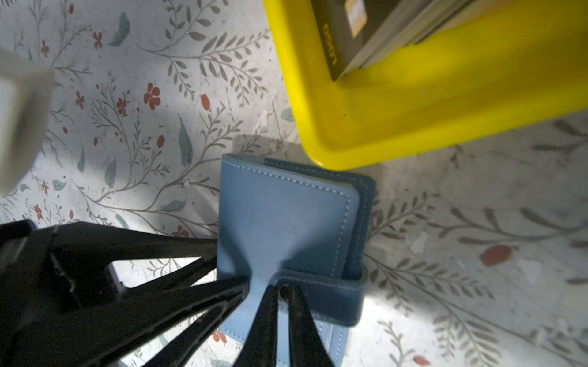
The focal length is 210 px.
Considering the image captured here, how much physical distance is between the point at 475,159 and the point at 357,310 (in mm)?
74

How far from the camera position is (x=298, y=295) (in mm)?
85

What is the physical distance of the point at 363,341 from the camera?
0.111 metres

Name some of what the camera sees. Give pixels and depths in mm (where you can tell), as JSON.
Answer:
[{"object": "snap strap", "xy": [333, 292], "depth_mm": 90}, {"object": "table", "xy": [133, 164], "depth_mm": 164}, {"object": "card holder", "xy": [287, 222], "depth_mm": 96}, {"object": "credit cards", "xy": [341, 35], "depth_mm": 74}, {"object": "yellow tray", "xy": [398, 126]}]

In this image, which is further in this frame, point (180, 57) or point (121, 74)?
point (121, 74)

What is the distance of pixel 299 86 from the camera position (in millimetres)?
62

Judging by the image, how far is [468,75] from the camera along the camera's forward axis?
7.6 centimetres

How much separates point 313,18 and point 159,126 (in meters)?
0.120

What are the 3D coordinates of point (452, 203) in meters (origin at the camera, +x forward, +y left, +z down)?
(0.085, -0.069, 0.009)

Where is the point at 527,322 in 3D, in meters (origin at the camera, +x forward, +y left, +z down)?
(0.082, -0.097, 0.053)

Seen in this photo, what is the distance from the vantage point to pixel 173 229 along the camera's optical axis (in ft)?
0.519

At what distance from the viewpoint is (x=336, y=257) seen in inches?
3.54

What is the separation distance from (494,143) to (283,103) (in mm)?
88

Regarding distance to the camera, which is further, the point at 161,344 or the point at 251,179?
the point at 161,344

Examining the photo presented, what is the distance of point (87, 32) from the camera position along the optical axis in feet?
0.524

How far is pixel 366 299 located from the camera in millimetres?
107

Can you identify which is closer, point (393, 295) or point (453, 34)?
point (453, 34)

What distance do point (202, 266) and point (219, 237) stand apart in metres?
0.027
